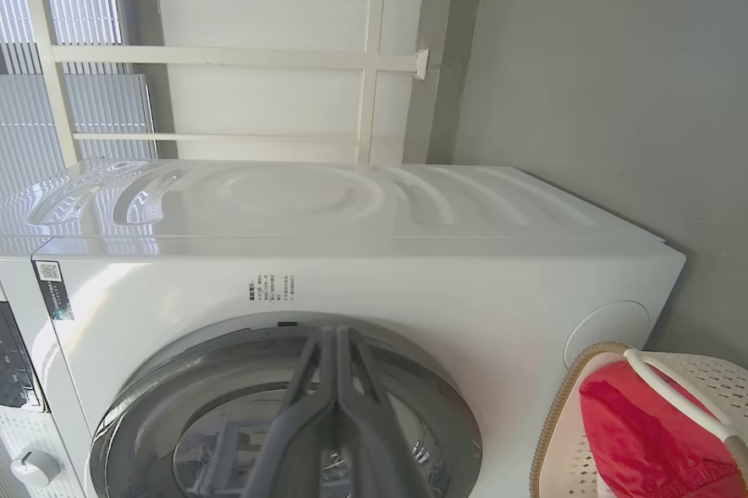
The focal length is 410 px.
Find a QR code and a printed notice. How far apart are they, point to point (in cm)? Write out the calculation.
QR code: pixel (46, 267), depth ≈ 37.6 cm
Printed notice: pixel (272, 288), depth ≈ 39.8 cm
Difference in the image plane ≈ 20.8 cm
Depth difference = 39.8 − 37.6 = 2.2 cm
Straight-line distance = √(difference in the image plane² + depth difference²) = √(20.8² + 2.2²) = 20.9 cm
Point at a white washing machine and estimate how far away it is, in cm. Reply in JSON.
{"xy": [137, 291], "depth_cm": 39.5}
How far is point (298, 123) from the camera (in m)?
1.118
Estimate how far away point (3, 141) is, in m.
1.106
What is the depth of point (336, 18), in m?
1.010
